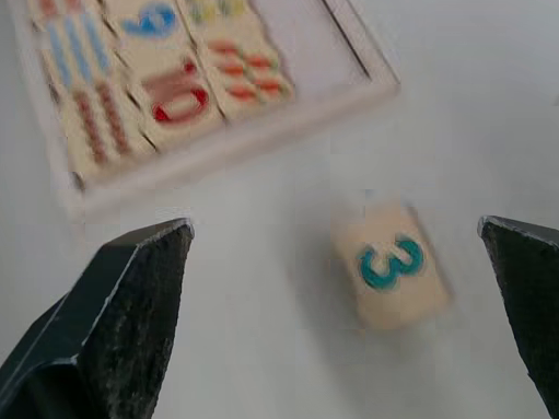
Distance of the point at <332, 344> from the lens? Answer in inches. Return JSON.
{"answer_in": 5.1}

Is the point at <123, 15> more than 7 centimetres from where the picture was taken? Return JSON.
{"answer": true}

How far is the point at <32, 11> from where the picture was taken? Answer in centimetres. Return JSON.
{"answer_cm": 17.4}

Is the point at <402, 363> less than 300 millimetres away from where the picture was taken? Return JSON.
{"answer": true}

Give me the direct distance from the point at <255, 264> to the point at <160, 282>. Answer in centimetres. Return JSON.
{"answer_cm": 5.8}

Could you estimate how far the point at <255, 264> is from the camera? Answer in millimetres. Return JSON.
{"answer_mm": 138}

